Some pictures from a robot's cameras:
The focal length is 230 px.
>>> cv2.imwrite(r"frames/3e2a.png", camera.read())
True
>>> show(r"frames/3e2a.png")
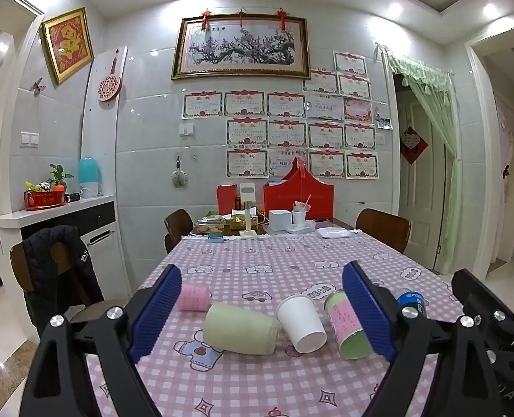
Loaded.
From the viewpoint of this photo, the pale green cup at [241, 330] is 0.294 m away.
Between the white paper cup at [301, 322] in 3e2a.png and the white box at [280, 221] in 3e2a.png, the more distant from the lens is the white box.
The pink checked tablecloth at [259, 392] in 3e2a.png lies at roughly 0.229 m from the camera.
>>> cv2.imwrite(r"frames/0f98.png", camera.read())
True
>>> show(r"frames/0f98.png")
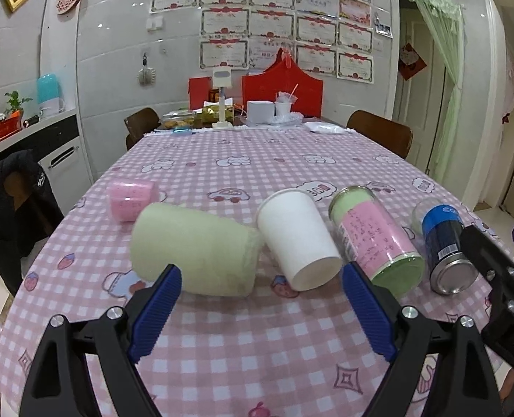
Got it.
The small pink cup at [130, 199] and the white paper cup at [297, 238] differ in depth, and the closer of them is the white paper cup.
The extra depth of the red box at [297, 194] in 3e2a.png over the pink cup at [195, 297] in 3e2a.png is 0.860 m.
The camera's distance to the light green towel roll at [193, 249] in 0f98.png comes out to 0.170 m.
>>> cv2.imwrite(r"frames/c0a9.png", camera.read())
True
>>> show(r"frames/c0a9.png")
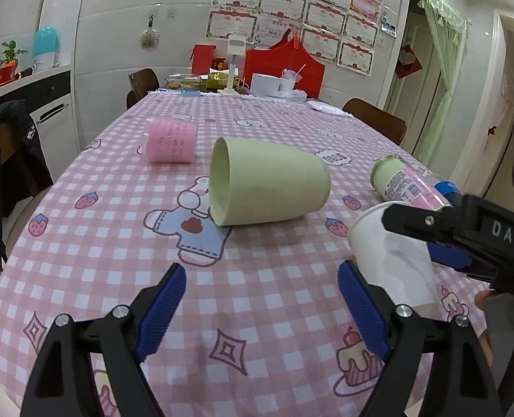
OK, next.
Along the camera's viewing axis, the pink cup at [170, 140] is 0.254 m out.
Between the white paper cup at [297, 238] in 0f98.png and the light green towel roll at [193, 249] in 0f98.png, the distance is 0.091 m.
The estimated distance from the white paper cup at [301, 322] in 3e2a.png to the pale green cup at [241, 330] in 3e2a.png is 0.095 m.
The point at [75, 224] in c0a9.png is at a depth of 0.168 m.
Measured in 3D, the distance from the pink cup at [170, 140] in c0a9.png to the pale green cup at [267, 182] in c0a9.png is 0.153 m.
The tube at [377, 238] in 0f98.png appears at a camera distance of 0.184 m.
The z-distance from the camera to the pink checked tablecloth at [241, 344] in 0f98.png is 0.161 m.
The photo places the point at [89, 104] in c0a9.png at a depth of 0.994 m.
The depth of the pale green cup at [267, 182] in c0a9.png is 0.172 m.
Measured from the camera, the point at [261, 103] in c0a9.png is 0.691 m away.
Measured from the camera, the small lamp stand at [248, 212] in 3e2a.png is 0.982 m away.
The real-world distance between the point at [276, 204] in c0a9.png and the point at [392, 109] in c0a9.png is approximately 2.487 m.
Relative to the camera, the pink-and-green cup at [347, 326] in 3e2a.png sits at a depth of 0.284 m.
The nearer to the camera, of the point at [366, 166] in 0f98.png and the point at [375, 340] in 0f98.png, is the point at [375, 340] in 0f98.png.
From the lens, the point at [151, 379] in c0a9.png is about 0.093 m away.
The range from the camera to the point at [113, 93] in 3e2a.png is 1.223 m.
